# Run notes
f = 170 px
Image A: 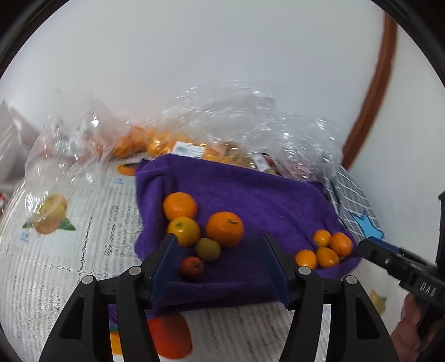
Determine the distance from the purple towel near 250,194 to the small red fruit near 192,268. 18.6 centimeters.
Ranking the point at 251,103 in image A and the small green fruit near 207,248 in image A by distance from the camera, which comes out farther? The point at 251,103 in image A.
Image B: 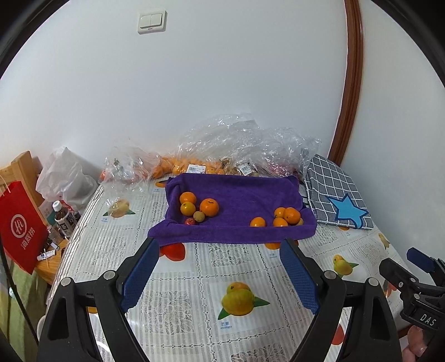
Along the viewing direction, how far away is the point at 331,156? 69.0 centimeters.
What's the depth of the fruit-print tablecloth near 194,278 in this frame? 26.1 centimeters.
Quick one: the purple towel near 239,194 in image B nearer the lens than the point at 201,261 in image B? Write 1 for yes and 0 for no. 0
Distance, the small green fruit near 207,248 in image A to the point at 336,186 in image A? 38.0 centimeters.
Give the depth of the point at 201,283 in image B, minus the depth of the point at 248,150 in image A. -9.8 centimeters.
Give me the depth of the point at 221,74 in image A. 32.1 centimeters.
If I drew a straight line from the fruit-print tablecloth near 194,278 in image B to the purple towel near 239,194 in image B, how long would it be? 26.7 centimeters.
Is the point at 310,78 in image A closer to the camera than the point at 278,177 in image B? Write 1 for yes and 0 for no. 1
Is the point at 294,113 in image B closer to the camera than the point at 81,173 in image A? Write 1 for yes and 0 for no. 0
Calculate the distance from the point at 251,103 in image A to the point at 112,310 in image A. 44.2 centimeters.
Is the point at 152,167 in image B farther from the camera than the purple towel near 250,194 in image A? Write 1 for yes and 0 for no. 1
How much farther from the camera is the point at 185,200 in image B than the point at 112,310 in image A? 29.9 centimeters.
